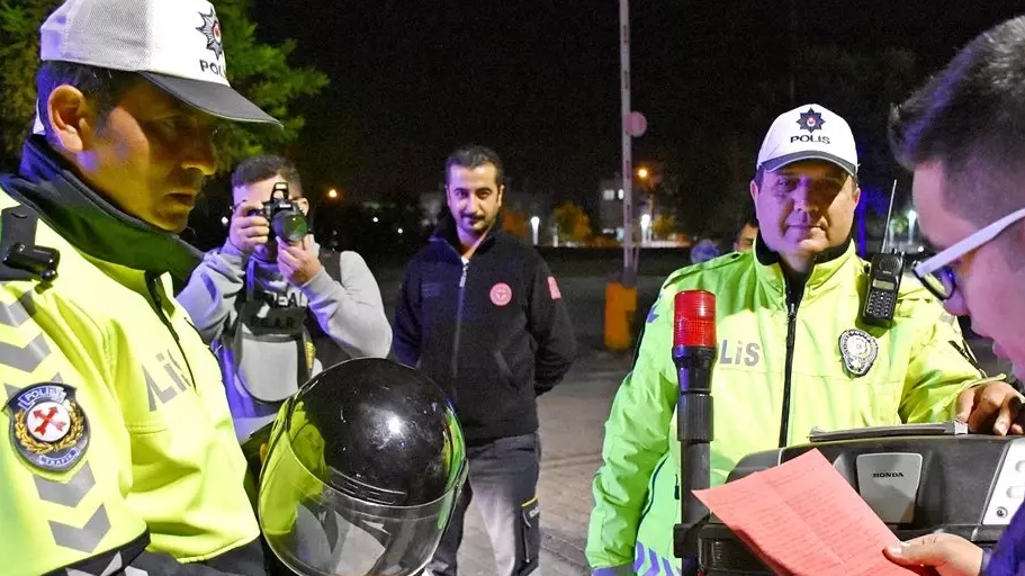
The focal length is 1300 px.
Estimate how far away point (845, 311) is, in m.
2.010
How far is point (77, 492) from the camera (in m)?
1.330
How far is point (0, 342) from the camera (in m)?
1.321
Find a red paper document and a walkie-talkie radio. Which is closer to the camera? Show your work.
Red paper document: at (844, 558), depth ≈ 125.6 cm
Walkie-talkie radio: at (883, 278), depth ≈ 200.1 cm
Compare the depths: 125.6 < 200.1
Answer: red paper document
